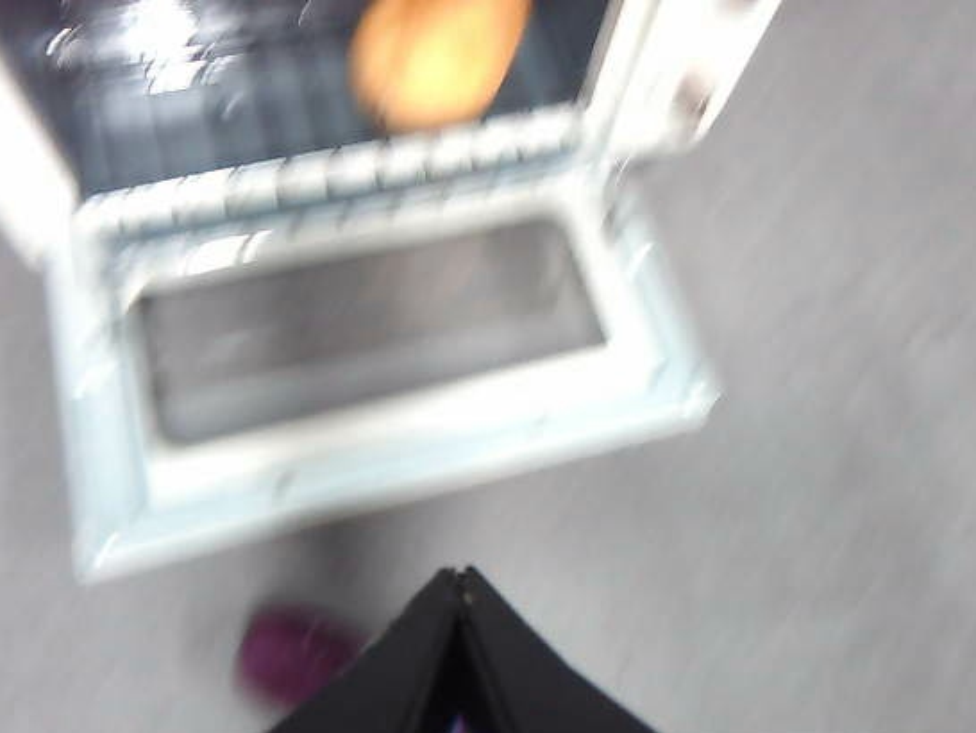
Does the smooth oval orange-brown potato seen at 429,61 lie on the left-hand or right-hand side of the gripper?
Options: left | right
left

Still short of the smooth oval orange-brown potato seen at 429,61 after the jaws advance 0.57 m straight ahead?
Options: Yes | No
No

